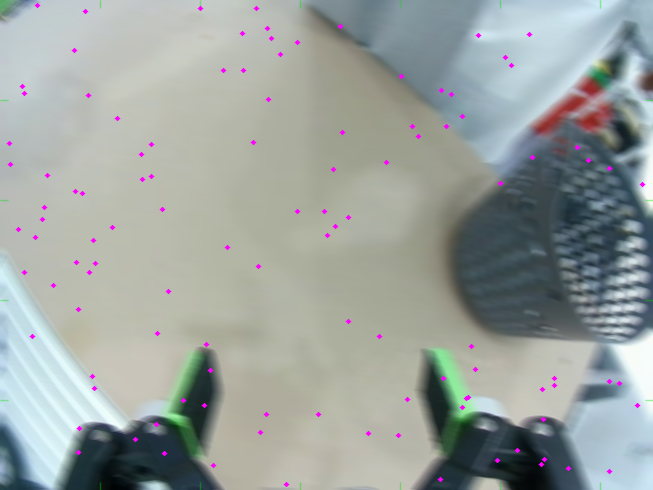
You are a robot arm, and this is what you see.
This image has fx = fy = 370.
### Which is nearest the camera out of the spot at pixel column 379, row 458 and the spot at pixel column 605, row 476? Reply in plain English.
From the camera's viewpoint, the closer of the spot at pixel column 379, row 458 and the spot at pixel column 605, row 476 is the spot at pixel column 379, row 458.

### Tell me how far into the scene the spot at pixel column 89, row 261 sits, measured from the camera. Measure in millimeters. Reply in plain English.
The spot at pixel column 89, row 261 has a depth from the camera of 356 mm.

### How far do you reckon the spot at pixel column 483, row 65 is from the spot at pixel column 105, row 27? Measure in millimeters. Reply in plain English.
In the real scene, the spot at pixel column 483, row 65 and the spot at pixel column 105, row 27 are separated by 585 mm, point to point.

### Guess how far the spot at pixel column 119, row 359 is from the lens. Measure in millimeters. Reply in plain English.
Seen from the camera, the spot at pixel column 119, row 359 lies at a depth of 342 mm.

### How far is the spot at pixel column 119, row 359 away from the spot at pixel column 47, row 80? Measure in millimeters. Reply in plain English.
From the spot at pixel column 119, row 359 to the spot at pixel column 47, row 80 it is 415 mm.

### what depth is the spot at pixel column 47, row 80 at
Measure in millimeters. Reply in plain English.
Measured from the camera, the spot at pixel column 47, row 80 is 385 mm away.

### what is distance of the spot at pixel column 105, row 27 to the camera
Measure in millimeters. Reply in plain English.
The range from the camera to the spot at pixel column 105, row 27 is 427 mm.

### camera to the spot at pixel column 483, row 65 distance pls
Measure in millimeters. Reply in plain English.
The spot at pixel column 483, row 65 has a depth from the camera of 464 mm.

